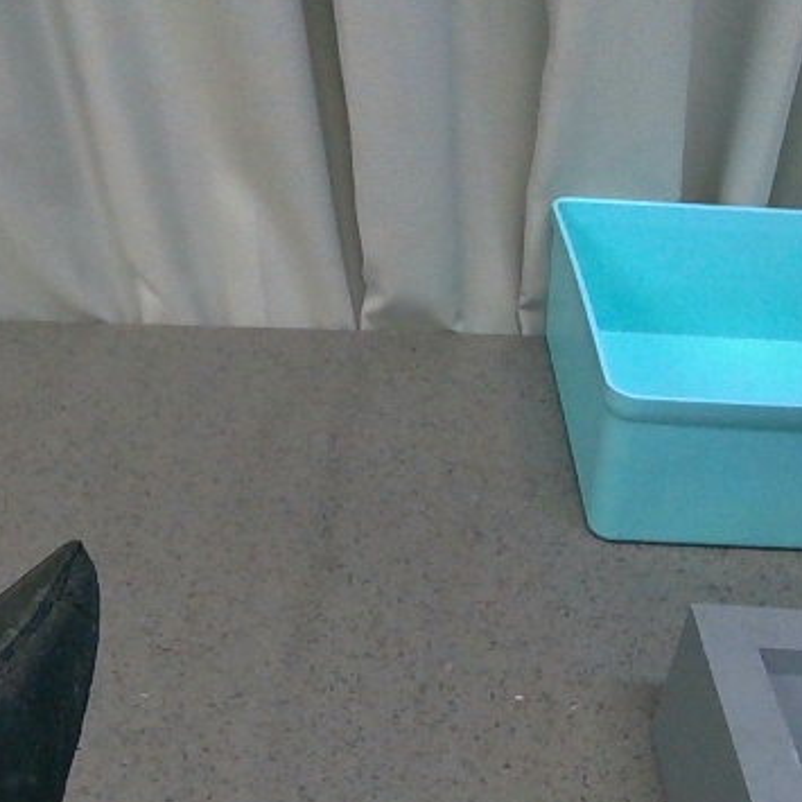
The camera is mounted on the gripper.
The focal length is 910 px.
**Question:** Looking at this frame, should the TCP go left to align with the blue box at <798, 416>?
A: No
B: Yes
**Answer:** A

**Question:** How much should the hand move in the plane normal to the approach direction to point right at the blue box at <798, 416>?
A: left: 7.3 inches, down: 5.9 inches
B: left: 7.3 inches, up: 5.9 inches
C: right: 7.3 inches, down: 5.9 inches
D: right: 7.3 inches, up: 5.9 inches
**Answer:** C

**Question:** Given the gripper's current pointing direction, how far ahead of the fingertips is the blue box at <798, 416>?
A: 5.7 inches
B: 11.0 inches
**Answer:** B

